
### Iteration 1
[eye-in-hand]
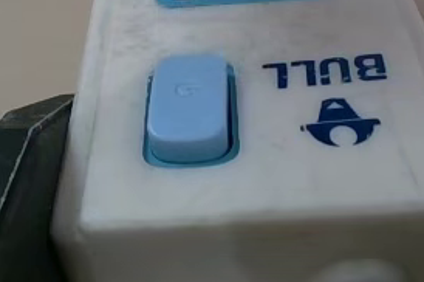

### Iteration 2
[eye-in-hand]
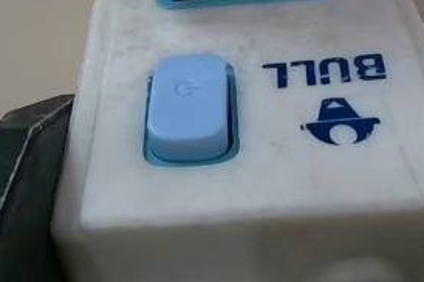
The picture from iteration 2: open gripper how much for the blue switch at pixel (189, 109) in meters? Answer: about 0.011m
